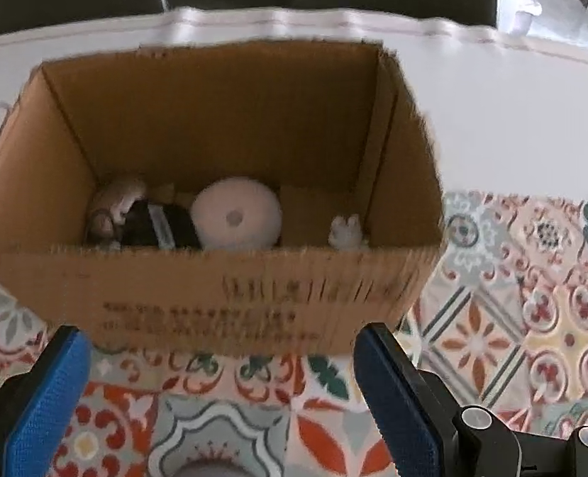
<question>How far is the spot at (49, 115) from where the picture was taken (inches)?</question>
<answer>10.4</answer>
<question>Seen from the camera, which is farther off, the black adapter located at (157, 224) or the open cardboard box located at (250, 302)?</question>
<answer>black adapter</answer>
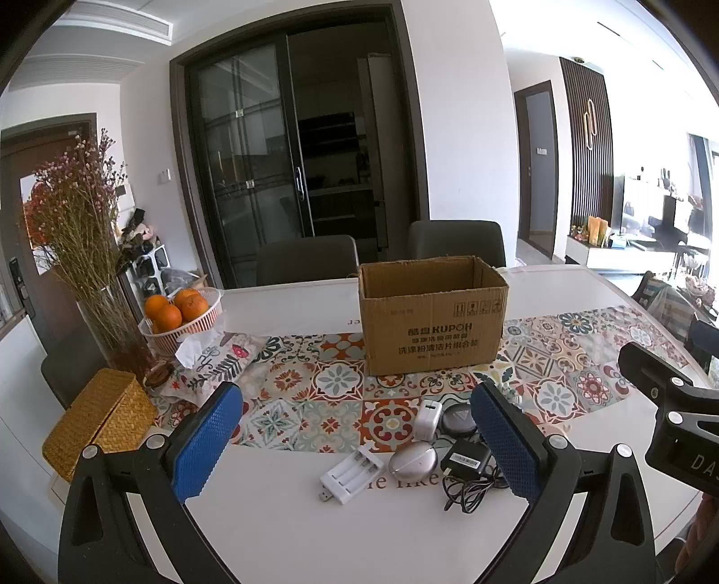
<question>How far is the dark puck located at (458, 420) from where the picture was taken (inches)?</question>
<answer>13.3</answer>
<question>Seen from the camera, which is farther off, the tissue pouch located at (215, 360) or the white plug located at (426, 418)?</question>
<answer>tissue pouch</answer>
